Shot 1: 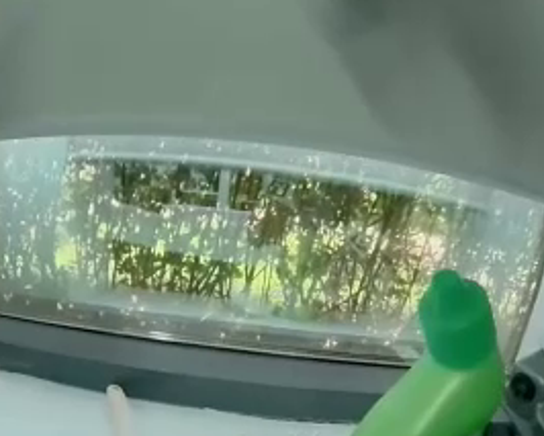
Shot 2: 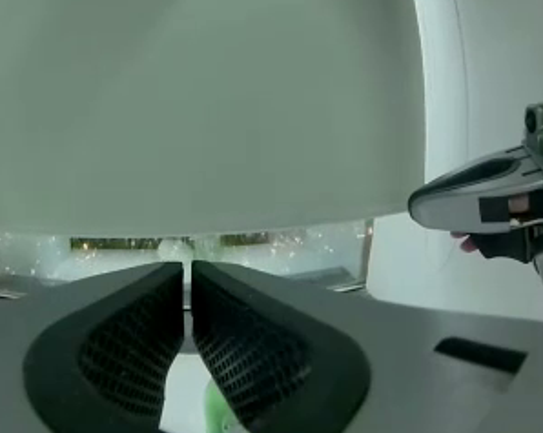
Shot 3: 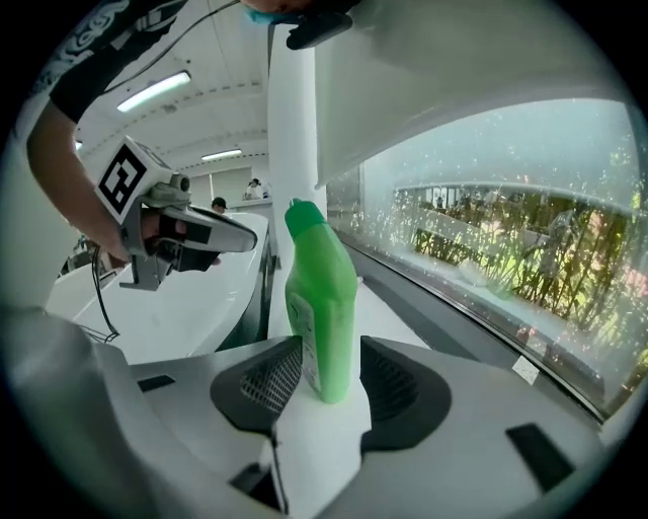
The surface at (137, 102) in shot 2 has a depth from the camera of 11.9 inches.
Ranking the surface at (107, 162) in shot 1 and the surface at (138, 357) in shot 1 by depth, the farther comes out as the surface at (107, 162) in shot 1.
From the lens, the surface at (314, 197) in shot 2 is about 16.8 inches away.
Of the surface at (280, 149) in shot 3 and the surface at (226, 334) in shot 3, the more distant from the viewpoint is the surface at (280, 149) in shot 3.
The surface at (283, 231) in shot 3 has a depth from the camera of 23.0 inches.
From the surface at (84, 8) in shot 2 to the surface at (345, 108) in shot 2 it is 15.8 inches.
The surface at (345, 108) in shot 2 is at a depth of 15.4 inches.
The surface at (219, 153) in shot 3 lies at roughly 125.1 inches from the camera.
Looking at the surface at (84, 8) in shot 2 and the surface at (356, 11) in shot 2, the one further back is the surface at (356, 11) in shot 2.
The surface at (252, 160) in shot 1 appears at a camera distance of 19.5 inches.
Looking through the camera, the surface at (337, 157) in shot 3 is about 13.1 inches away.
